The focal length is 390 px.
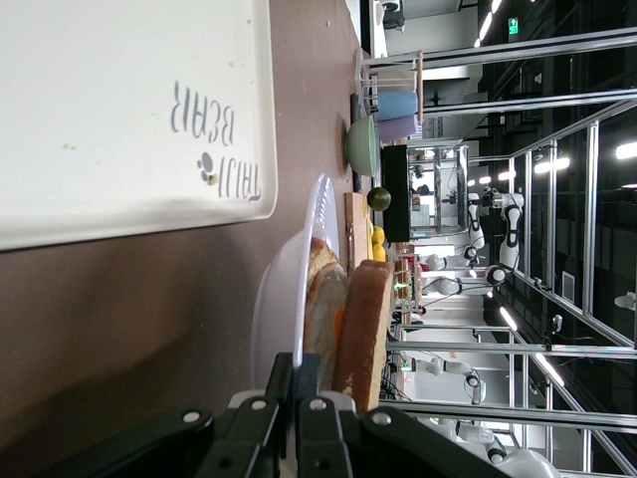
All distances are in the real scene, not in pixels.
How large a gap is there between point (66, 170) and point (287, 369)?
115mm

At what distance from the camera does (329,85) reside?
685 mm

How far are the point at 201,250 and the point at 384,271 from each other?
119mm

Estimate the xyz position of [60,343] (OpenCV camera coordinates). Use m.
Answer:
(-0.100, 0.038, 0.146)

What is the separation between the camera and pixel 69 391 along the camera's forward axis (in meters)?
0.150

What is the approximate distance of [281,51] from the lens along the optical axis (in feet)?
1.372

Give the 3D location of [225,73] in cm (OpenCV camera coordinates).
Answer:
(-7.0, -12.4, 28.0)

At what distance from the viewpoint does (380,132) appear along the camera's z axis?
1.114 metres

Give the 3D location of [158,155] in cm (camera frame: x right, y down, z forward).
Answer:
(-8.6, -4.6, 20.3)

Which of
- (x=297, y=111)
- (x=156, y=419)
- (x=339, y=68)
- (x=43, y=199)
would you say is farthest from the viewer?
(x=339, y=68)

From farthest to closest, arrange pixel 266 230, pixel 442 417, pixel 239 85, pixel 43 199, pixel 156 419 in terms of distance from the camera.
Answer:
pixel 442 417 > pixel 266 230 > pixel 239 85 > pixel 43 199 > pixel 156 419

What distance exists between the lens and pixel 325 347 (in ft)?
0.663

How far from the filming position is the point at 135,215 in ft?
0.607

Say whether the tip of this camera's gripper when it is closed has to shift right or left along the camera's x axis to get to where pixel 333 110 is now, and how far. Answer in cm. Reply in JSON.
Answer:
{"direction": "right", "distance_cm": 3.3}

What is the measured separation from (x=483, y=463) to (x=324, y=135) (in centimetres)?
58.4

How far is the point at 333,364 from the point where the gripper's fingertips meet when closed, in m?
0.038

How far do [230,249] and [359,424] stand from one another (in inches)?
7.77

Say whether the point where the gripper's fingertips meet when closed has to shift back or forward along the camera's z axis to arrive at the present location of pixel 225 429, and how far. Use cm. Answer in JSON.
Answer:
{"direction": "back", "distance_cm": 5.2}

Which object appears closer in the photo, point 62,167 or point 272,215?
point 62,167

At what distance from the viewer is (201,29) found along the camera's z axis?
0.818 feet

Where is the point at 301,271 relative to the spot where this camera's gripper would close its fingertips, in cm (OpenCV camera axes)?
(0.2, -5.0, 0.0)

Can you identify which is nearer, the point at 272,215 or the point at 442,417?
the point at 272,215

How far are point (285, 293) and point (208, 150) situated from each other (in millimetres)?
127

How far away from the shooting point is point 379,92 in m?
1.066

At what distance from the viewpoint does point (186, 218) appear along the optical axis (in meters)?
0.226

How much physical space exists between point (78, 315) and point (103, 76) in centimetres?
10.3

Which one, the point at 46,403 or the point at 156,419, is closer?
the point at 156,419
